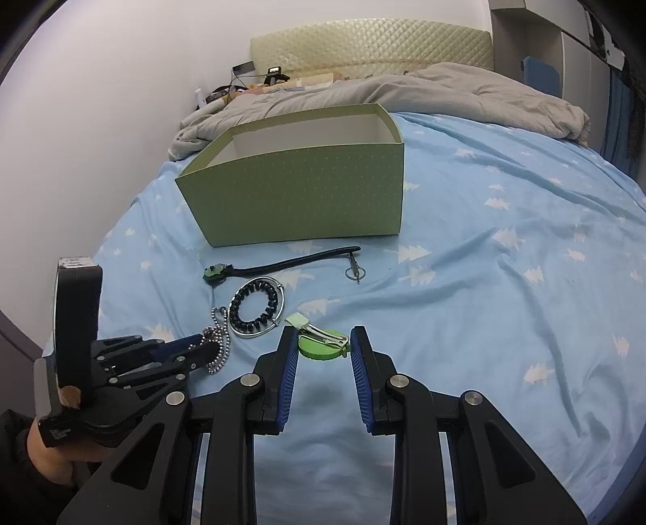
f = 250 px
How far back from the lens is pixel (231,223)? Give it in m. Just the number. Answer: 0.269
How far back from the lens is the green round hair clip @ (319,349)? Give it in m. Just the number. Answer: 0.111
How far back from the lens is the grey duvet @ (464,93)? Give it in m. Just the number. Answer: 0.528
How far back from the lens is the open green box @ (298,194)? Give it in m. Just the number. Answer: 0.236
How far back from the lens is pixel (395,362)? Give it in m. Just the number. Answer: 0.165
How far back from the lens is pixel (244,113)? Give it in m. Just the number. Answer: 0.678
